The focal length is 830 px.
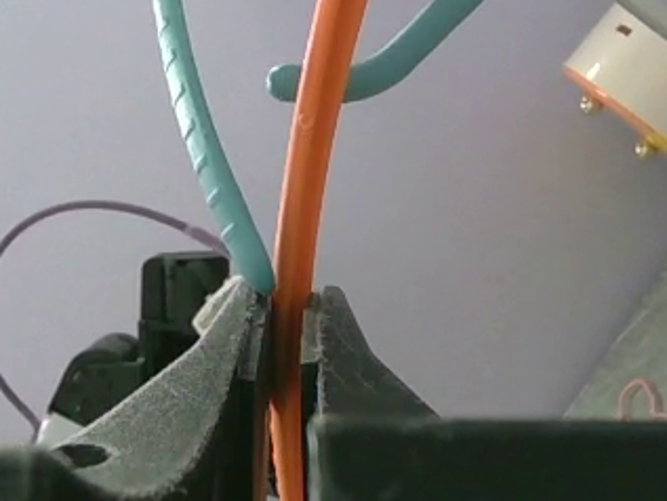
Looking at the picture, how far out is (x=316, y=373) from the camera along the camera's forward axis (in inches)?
3.89

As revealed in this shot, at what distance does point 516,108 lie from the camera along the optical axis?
995 millimetres

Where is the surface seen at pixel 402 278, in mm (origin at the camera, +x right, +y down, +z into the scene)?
(83, 33, 996)

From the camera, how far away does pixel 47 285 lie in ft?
3.20

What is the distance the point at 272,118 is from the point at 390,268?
227 mm

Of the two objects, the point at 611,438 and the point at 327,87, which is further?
the point at 327,87

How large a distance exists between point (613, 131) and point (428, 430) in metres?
1.03

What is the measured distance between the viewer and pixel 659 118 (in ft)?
2.38

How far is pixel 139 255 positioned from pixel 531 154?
19.05 inches

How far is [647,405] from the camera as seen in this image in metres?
0.82

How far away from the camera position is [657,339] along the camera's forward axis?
34.97 inches

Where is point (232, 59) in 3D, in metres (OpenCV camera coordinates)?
(-0.121, -0.228, 0.979)

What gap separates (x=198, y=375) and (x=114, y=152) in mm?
919

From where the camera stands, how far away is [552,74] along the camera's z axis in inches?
39.17

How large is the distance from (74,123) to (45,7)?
144mm

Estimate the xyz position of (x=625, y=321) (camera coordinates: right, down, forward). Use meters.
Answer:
(0.354, 0.084, 1.008)

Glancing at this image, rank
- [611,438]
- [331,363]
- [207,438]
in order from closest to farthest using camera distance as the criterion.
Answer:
[611,438] < [207,438] < [331,363]

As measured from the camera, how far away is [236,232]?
141 mm

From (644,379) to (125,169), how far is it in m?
0.62

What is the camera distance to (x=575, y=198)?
1001 millimetres

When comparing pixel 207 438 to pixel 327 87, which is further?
pixel 327 87

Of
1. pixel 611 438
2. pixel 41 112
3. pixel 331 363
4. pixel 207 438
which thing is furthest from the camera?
pixel 41 112

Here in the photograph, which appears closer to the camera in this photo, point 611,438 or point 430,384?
point 611,438
